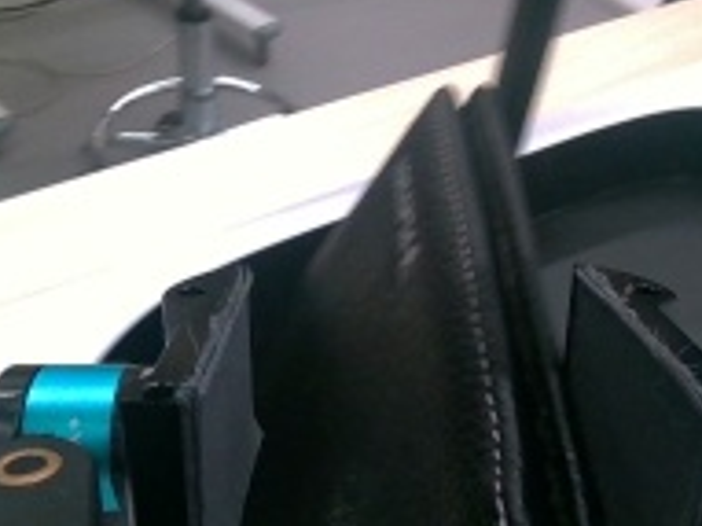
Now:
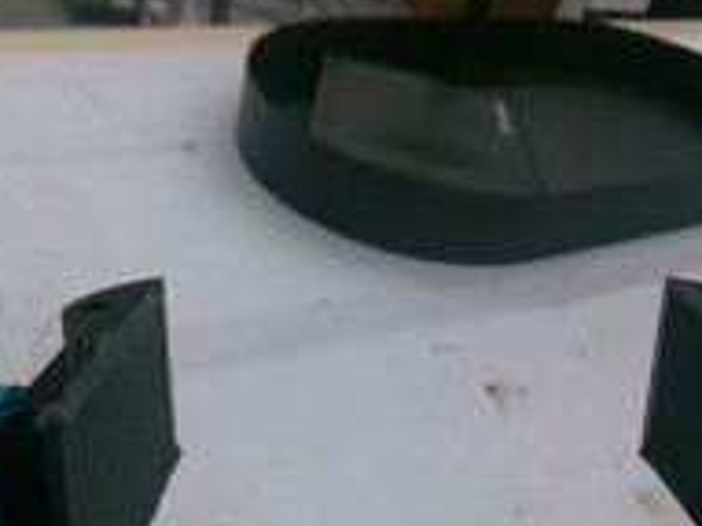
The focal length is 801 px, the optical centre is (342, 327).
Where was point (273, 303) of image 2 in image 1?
out of view
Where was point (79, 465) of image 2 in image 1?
on the gripper
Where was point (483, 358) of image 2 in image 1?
out of view
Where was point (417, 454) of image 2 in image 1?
out of view
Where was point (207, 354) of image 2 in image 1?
out of view
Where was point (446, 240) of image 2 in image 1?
out of view
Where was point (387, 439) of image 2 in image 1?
out of view
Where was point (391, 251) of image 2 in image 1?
out of view
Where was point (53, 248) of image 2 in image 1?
out of view
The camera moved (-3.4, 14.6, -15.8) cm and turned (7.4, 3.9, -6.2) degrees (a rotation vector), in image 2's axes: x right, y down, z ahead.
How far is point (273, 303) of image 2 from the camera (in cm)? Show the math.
Match in image 1: out of view, so can't triangulate
Estimated depth ≈ 24.5 cm
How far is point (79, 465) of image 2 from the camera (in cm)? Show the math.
Match in image 1: it moves with the camera, so can't triangulate
Estimated depth ≈ 7.6 cm
